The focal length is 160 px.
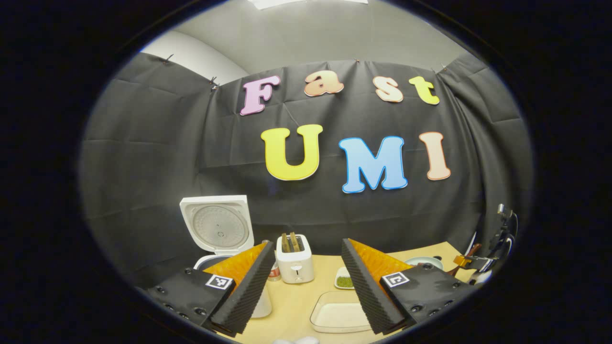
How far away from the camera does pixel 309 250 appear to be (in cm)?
55.7

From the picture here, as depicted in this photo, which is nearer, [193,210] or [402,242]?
[193,210]

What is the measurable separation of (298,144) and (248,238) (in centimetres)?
62.6

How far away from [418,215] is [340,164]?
0.613 meters

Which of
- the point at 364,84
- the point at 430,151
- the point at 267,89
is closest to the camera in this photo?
the point at 430,151

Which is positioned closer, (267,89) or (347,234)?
(347,234)

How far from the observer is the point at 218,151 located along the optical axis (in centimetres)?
94.6

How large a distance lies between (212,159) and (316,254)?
3.376 ft

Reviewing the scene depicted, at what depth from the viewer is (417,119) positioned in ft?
2.408

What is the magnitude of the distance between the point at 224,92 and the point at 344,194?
1.312 metres

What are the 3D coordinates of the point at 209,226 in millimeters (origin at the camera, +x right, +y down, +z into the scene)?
(-373, 226, 466)

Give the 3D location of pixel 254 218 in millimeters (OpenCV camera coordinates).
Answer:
(-336, 315, 899)

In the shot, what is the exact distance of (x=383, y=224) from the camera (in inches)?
30.39

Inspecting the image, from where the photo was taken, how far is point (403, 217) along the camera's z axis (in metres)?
0.745

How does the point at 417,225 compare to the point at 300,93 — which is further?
the point at 300,93

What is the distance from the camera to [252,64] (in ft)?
6.041

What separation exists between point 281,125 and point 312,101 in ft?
0.869

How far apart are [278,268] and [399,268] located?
25.09 inches

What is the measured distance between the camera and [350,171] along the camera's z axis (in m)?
0.818

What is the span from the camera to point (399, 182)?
0.757m

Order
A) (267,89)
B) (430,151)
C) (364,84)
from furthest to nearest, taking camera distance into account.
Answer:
(267,89)
(364,84)
(430,151)

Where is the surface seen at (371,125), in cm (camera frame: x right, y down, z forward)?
(38.3, -33.0, 80.0)

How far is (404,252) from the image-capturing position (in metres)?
0.629
